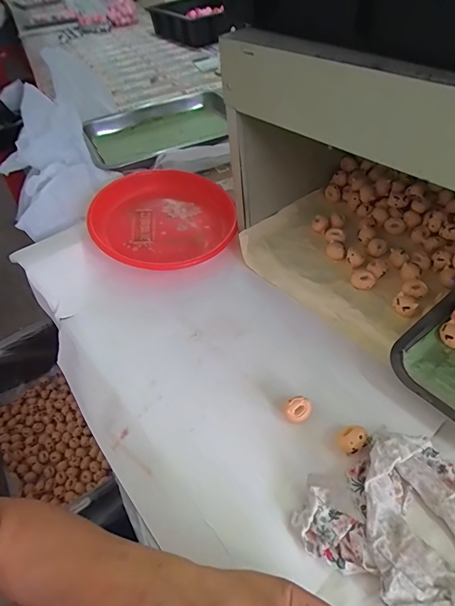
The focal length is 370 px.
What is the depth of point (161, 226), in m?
0.615
